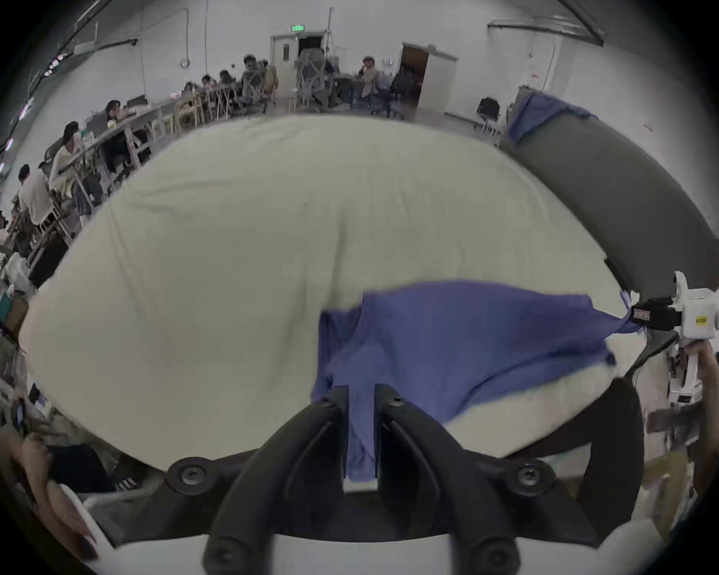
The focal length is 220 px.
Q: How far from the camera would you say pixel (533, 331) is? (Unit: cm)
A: Roughly 27.0 centimetres from the viewpoint.
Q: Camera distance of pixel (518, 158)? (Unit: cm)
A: That's 94.7 centimetres.
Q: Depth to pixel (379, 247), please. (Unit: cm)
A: I'd say 35.0 centimetres.
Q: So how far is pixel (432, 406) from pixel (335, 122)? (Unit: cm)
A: Around 113.7 centimetres, point to point.
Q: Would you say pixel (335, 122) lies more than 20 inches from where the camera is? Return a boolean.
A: True
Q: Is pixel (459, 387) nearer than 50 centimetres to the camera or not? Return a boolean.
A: True
